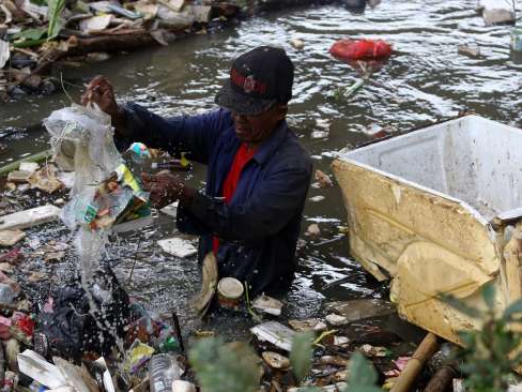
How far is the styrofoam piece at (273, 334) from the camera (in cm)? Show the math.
Edges: (251, 328), (292, 345)
True size: about 24.4 cm
Apparent size = sqrt((292 - 251)^2 + (345 - 328)^2) = 44 px
Focal length: about 800 px
Distance = focal length * true size / apparent size = 800 * 24.4 / 44 = 443.6 cm
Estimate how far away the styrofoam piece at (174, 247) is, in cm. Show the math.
Edges: (157, 241), (197, 252)
True size: about 28.0 cm
Apparent size = sqrt((197 - 157)^2 + (252 - 241)^2) = 41 px
Distance = focal length * true size / apparent size = 800 * 28.0 / 41 = 546.3 cm
